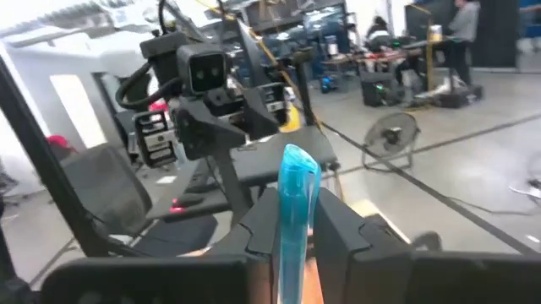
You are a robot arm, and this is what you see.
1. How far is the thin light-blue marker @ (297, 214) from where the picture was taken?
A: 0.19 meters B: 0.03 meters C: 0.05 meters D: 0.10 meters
D
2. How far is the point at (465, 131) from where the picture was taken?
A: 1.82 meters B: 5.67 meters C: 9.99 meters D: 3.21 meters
D
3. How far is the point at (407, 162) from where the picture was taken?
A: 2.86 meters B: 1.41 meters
A
